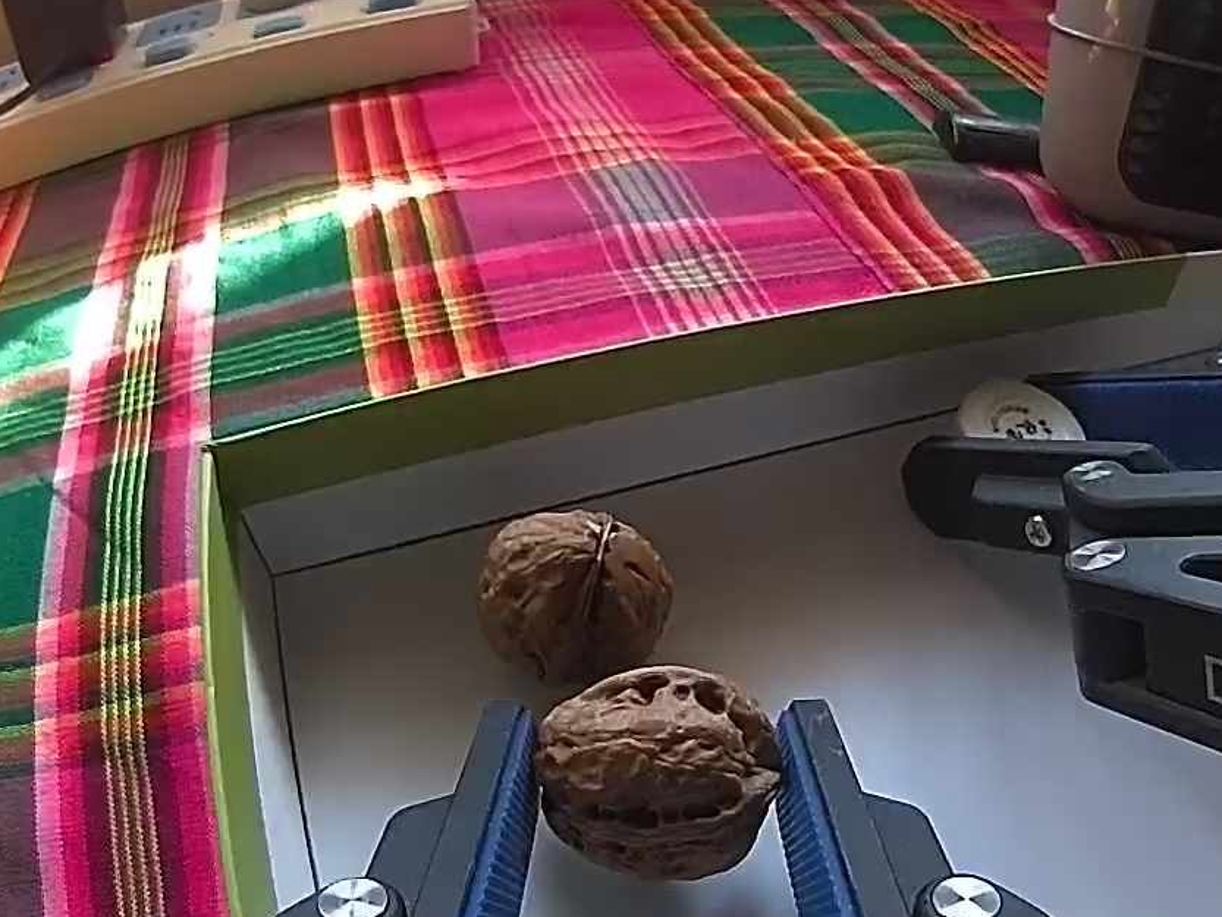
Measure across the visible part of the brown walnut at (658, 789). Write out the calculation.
Physical span ≈ 2.8 cm
Edge pixels: (658, 666), (658, 878)
Apparent span = 878 − 666 = 212 px
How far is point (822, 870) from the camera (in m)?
0.087
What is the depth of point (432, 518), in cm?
15.4
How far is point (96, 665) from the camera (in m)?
0.139
